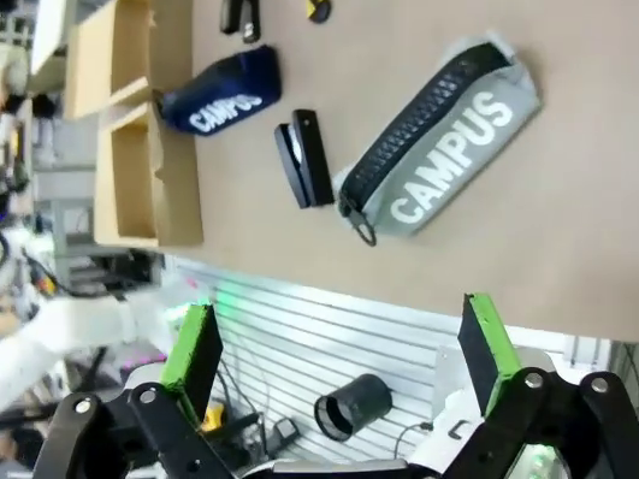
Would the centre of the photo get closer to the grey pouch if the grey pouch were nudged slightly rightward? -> no
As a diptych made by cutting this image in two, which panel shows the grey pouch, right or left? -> right
